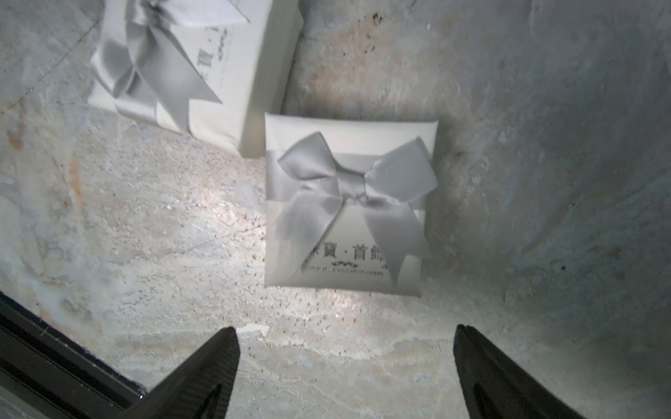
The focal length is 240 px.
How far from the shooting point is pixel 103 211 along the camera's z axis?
0.149 m

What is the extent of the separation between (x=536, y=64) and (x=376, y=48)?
86mm

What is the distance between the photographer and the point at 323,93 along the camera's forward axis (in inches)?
5.24

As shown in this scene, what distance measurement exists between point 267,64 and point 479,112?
0.368 feet

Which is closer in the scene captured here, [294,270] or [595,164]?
[294,270]

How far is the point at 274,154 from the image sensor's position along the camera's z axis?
0.102 metres

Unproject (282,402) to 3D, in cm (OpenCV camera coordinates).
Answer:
(-4.0, 12.4, 15.9)

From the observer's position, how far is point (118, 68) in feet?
0.310

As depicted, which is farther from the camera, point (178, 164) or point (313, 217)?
point (178, 164)

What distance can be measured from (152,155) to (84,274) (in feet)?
0.296

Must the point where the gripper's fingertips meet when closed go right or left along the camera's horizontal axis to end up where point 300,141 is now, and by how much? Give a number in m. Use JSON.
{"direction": "left", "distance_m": 0.018}

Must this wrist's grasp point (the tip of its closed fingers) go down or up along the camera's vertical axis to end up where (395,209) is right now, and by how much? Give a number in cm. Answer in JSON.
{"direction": "up", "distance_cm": 5.0}

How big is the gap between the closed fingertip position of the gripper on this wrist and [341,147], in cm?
7.5

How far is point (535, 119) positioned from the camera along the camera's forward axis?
0.129 metres

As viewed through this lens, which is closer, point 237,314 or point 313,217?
point 313,217

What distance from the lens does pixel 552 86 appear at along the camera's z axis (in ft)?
0.416

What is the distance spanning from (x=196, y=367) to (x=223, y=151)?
106 mm

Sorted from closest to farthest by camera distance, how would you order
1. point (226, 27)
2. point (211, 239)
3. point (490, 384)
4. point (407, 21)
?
point (490, 384) → point (226, 27) → point (407, 21) → point (211, 239)

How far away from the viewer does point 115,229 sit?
0.491 ft

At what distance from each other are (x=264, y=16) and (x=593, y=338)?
24.1 centimetres

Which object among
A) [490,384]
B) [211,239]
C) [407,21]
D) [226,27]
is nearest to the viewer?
[490,384]

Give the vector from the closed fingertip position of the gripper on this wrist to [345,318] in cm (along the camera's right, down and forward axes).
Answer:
(0.2, 1.5, 5.4)

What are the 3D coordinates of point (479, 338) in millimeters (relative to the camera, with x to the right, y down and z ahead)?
(49, 44, 84)

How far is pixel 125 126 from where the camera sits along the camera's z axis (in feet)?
0.464

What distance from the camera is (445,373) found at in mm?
151

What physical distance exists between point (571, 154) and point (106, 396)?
0.332 meters

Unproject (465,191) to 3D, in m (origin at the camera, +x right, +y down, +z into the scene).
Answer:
(0.071, -0.008, 0.136)
